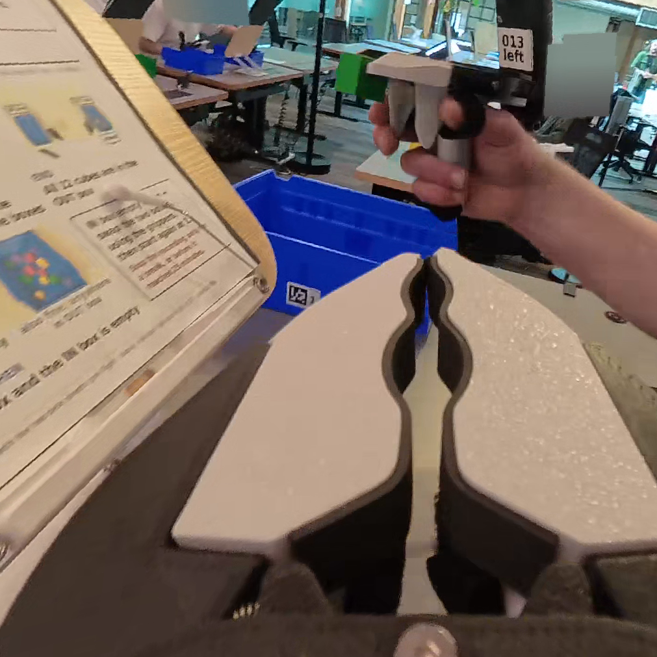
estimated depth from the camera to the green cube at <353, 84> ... 34 cm.
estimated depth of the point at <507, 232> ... 194 cm.
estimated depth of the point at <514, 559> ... 7 cm.
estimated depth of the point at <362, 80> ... 34 cm.
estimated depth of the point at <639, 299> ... 41 cm.
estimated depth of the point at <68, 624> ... 6 cm.
